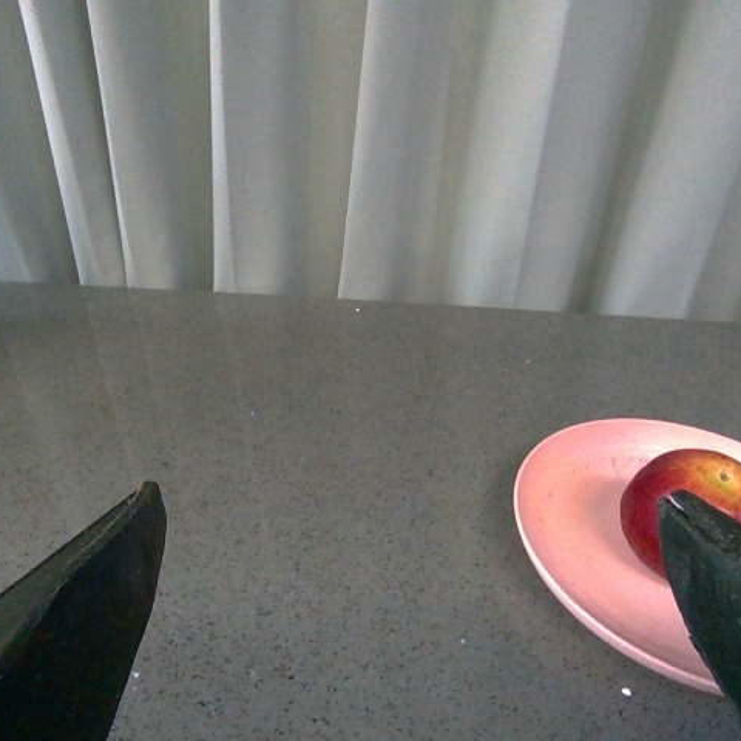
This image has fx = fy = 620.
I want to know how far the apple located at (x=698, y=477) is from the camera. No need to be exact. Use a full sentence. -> Seen from the camera, the apple located at (x=698, y=477) lies at a depth of 36 centimeters.
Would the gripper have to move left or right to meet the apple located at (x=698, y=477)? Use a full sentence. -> The side of the gripper that the apple located at (x=698, y=477) is on is the right.
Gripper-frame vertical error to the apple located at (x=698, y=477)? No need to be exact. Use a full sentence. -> The TCP, moving up or down in the end effector's frame to center on the apple located at (x=698, y=477), needs to go 16 centimeters down.
